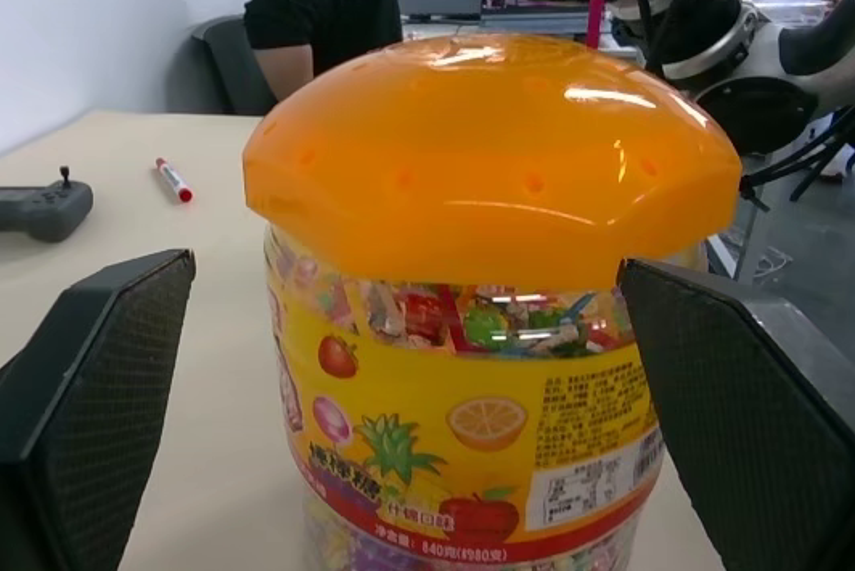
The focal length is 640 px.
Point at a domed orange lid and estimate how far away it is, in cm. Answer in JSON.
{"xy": [479, 160], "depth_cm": 12.6}
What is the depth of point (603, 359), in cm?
13.8
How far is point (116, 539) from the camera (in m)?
0.071
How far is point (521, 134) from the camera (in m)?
0.129
